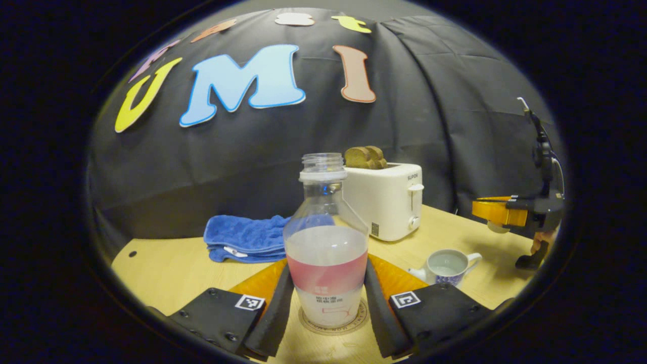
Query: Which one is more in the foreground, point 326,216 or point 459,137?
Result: That would be point 326,216.
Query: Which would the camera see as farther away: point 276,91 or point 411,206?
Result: That would be point 276,91.
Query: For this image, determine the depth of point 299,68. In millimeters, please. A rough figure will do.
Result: 364 millimetres or so.
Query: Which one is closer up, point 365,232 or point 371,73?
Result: That's point 365,232.
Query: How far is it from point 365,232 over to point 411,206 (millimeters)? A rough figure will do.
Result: About 232 millimetres apart.
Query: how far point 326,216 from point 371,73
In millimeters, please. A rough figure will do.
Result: About 527 millimetres.
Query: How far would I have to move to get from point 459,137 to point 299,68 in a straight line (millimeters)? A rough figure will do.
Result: They're about 551 millimetres apart.
